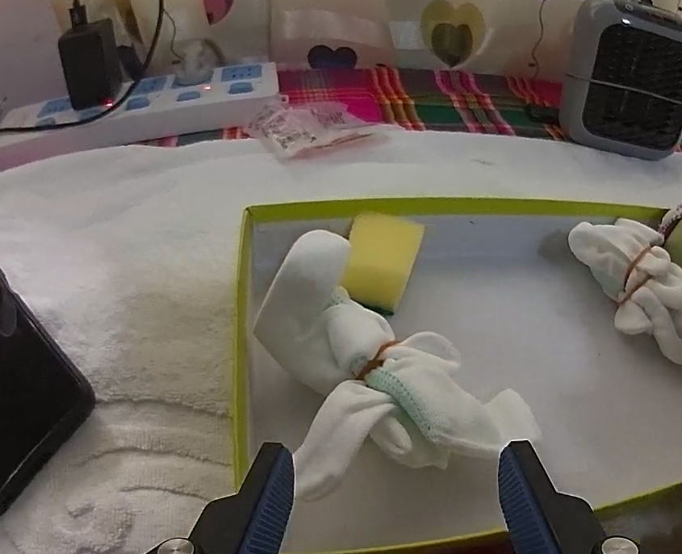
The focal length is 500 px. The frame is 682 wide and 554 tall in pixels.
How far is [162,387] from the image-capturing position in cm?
19.3

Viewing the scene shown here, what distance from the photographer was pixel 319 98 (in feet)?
1.328

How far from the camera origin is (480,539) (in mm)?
122

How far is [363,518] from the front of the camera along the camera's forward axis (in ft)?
0.504

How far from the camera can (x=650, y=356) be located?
20.2 cm

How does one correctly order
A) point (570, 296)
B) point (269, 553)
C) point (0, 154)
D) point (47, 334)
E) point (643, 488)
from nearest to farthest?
point (269, 553) → point (643, 488) → point (47, 334) → point (570, 296) → point (0, 154)

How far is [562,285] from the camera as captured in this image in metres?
0.232

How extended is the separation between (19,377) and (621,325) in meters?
0.272

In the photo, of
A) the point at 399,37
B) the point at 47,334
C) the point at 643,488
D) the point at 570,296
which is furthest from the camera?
the point at 399,37

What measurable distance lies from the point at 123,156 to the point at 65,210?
0.063 metres

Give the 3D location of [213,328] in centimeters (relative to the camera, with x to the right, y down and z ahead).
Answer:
(-5.6, 2.2, 21.4)

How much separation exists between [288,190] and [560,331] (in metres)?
0.167

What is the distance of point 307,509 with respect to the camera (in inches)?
6.15

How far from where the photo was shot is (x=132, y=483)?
164mm

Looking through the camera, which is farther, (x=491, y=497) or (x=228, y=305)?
(x=228, y=305)

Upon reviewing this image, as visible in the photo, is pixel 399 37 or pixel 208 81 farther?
pixel 399 37

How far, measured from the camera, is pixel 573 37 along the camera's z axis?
0.327 meters

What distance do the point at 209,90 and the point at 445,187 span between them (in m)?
0.204

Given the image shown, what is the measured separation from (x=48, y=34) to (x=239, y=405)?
0.434 metres

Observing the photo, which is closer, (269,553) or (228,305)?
(269,553)

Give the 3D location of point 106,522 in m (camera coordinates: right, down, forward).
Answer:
(-0.088, 0.086, 0.150)

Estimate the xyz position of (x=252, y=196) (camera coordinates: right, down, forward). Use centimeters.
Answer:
(-5.1, -4.6, 27.8)

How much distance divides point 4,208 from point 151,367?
0.181 meters
